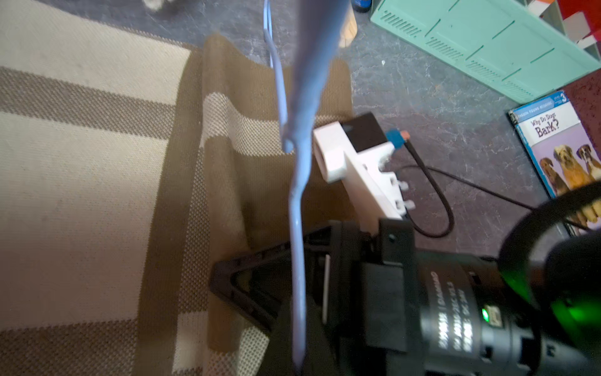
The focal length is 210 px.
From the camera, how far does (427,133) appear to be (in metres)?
0.277

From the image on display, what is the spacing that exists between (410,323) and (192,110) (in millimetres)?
194

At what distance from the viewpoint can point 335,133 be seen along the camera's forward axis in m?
0.147

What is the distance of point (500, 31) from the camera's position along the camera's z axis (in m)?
0.281

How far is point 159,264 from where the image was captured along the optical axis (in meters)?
0.142

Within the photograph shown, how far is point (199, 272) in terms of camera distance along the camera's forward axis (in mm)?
149

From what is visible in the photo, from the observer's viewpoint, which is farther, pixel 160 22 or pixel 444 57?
pixel 444 57

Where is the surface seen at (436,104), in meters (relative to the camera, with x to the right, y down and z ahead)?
(0.195, -0.109, 0.298)

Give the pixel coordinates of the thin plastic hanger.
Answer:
(298, 248)

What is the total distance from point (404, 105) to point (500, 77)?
20.3 centimetres

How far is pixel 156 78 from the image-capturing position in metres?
0.172

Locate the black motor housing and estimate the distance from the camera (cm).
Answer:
(456, 309), 9.3 cm

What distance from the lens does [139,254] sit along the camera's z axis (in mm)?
140

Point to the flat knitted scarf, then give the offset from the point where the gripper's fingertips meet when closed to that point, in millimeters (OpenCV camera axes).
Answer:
(82,163), offset (-146, -65, 46)

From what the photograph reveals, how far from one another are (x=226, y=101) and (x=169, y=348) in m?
0.165

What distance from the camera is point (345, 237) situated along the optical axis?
0.348 ft

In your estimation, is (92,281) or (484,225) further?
(484,225)

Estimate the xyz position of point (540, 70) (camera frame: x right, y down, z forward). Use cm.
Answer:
(36.4, -16.3, 31.7)

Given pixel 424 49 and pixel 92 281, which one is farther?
pixel 424 49

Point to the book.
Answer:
(553, 140)

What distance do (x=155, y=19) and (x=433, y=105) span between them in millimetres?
340
